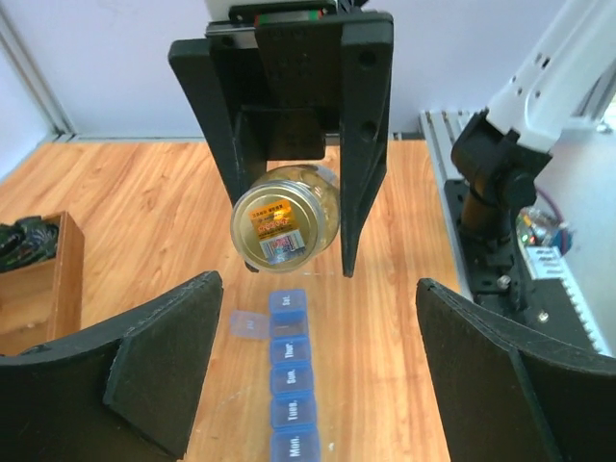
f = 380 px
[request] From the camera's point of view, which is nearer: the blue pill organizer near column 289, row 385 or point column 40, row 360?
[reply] Point column 40, row 360
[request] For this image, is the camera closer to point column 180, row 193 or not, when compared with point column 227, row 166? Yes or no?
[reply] No
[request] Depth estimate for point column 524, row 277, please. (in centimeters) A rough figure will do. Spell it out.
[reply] Forty-one centimetres
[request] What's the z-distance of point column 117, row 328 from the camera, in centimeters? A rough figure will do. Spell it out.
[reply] Nine centimetres
